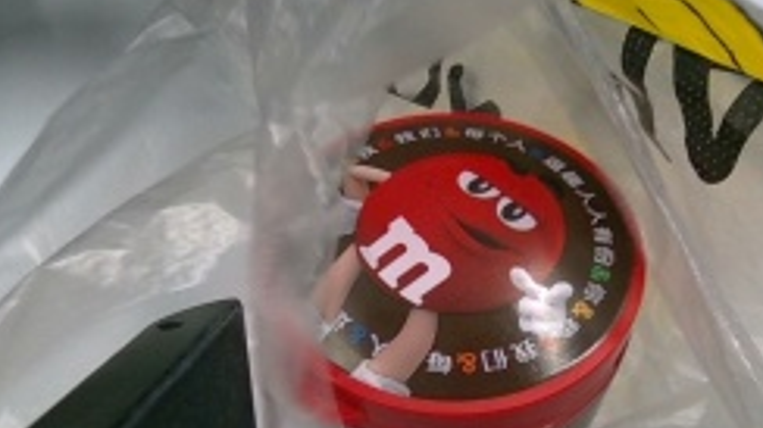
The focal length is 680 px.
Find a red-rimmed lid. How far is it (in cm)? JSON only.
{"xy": [486, 273], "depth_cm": 10.7}
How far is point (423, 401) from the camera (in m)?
0.10
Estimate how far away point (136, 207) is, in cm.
20.5
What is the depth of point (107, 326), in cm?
18.5
